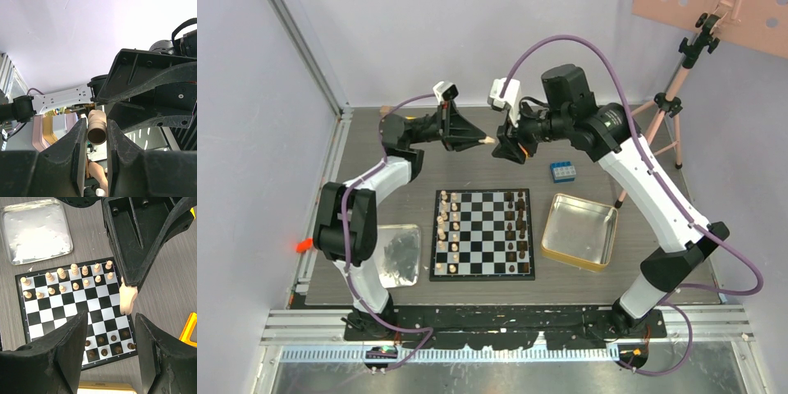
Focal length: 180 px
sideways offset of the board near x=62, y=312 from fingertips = left 13.4 cm
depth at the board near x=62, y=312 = 46.9 cm
